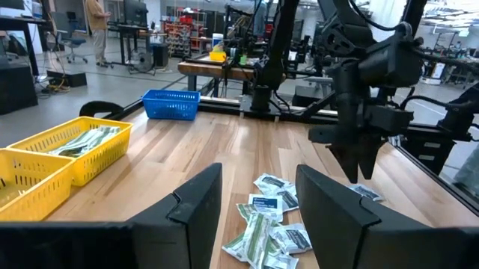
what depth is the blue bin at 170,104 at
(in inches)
25.9 inches, roughly.
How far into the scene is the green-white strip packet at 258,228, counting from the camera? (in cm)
I'd estimate 31.8 centimeters.
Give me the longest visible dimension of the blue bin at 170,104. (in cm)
It's about 14.1 centimeters long.
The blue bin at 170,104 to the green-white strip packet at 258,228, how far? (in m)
Roughly 0.453 meters in a straight line.
